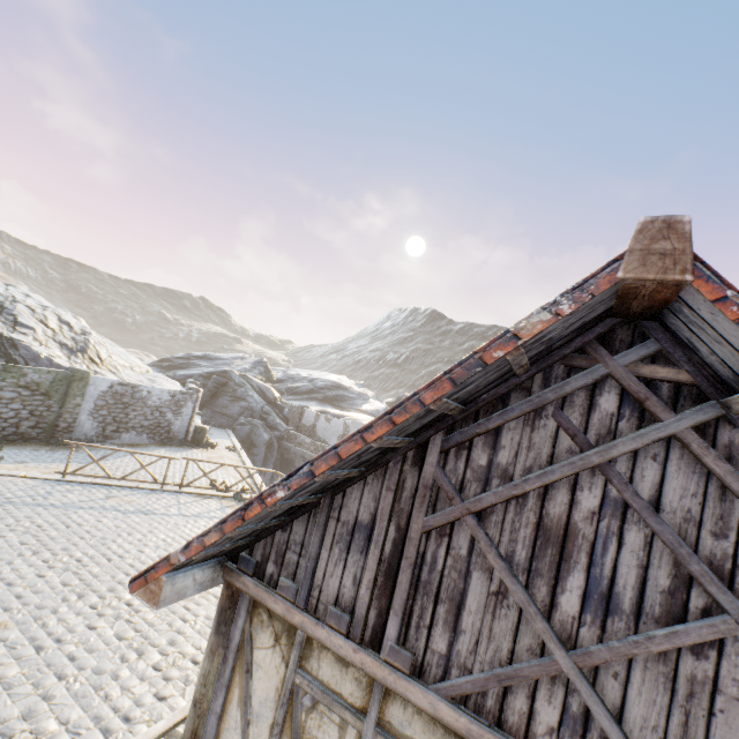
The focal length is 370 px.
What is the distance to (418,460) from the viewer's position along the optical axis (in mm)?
2795

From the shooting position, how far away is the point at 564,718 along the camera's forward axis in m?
2.13

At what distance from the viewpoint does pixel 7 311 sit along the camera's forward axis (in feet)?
66.5

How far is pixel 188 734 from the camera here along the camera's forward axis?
11.6 ft

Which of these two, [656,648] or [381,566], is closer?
[656,648]

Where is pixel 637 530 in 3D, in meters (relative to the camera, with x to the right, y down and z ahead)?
(1.55, 0.93, 2.13)

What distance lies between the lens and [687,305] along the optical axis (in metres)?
1.83

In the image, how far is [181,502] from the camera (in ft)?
41.3

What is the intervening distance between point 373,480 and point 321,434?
27.1 m

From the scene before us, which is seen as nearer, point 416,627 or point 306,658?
point 416,627

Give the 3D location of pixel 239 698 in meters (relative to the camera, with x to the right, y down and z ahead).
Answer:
(-1.19, 3.01, 3.39)

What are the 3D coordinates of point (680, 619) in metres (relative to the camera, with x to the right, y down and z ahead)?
(1.67, 1.34, 1.99)

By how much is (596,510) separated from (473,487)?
731 millimetres

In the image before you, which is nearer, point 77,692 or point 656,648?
point 656,648

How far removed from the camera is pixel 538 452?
244 cm

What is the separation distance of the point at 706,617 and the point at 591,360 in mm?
1469

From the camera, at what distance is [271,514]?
9.23 ft

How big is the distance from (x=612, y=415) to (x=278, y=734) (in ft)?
12.1

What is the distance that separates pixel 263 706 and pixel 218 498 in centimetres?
1177

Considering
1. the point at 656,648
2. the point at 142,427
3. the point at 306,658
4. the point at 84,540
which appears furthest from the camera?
the point at 142,427

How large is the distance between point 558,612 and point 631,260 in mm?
2051

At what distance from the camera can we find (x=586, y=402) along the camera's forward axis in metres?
2.37

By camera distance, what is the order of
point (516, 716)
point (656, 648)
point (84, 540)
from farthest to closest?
point (84, 540) > point (516, 716) > point (656, 648)
